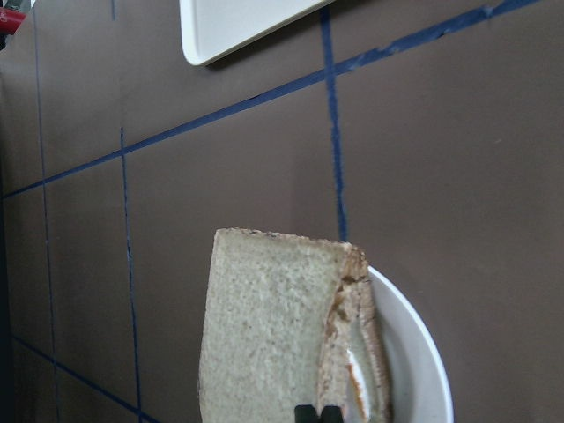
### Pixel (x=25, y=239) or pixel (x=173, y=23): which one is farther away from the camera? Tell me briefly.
Pixel (x=25, y=239), I'd say.

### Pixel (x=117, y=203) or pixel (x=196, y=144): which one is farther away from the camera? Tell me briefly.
Pixel (x=117, y=203), I'd say.

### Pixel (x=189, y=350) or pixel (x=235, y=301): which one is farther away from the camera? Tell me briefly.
Pixel (x=189, y=350), I'd say.

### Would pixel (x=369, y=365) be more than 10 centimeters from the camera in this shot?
Yes

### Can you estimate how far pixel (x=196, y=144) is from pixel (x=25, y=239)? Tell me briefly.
Somewhere around 79.1 centimeters.

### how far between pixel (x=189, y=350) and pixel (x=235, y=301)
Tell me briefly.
It comes to 35.5 centimeters.

